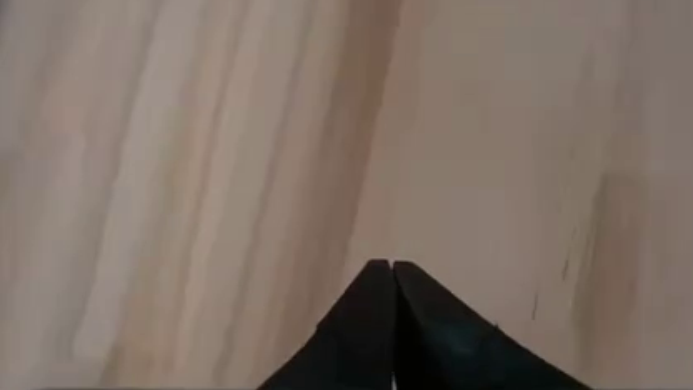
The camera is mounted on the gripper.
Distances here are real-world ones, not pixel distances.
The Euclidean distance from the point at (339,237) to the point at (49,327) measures 0.171 m.
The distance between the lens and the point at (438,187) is 0.262 m.
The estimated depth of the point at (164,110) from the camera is 0.303 m.
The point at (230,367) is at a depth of 0.270 m.
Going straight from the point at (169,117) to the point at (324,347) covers 0.258 m.
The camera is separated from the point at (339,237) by 0.269 m.
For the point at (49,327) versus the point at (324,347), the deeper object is the point at (49,327).
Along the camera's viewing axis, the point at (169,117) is 0.301 m out.
